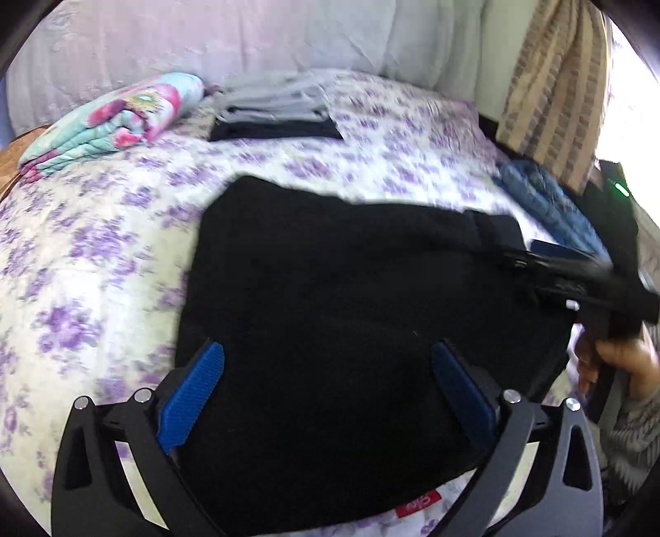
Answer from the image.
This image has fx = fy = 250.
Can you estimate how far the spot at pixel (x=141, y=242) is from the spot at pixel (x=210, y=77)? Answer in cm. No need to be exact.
74 cm
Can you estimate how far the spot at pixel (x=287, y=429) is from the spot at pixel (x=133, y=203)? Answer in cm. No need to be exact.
27 cm
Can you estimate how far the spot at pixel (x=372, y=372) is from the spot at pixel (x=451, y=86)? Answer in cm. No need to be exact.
112 cm
